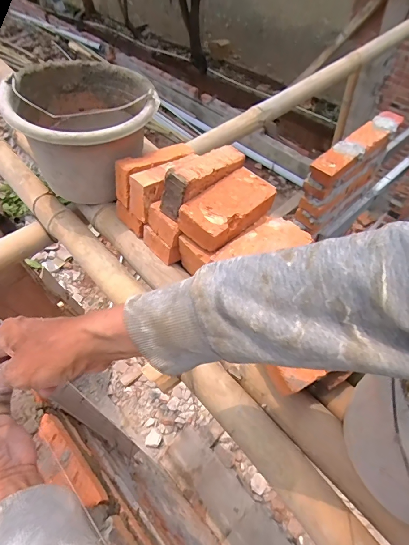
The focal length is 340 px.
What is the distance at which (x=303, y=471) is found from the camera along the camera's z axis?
44.3 centimetres

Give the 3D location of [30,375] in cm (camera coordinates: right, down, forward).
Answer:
(-14.7, 8.7, 28.8)

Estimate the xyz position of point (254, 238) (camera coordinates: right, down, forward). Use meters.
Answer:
(0.080, -0.055, 0.544)

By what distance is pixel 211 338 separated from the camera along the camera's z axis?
248mm

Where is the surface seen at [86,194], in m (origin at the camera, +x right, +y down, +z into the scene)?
(-0.233, -0.153, 0.675)

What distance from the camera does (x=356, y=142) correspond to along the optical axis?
112.4 centimetres

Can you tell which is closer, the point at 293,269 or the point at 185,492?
the point at 293,269

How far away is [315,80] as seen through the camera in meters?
1.149

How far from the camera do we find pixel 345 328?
22.0cm

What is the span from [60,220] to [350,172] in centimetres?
91.2

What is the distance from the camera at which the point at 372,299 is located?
19.9 cm

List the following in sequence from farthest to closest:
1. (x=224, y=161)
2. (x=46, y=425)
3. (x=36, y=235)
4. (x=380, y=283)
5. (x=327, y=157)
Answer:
(x=327, y=157) > (x=36, y=235) > (x=224, y=161) > (x=46, y=425) > (x=380, y=283)

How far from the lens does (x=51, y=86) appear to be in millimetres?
703

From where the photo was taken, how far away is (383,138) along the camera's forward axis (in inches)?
43.78

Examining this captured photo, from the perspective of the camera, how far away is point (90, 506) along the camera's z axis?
422mm

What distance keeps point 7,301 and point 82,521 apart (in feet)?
5.700

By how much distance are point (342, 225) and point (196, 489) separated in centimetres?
212.4

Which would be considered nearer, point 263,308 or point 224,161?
point 263,308

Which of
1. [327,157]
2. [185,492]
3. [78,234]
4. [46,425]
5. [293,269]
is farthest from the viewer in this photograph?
[185,492]

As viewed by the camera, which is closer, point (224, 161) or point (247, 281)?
point (247, 281)

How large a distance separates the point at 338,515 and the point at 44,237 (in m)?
0.744

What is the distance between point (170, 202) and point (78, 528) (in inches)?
16.67

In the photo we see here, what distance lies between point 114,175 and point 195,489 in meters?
2.501
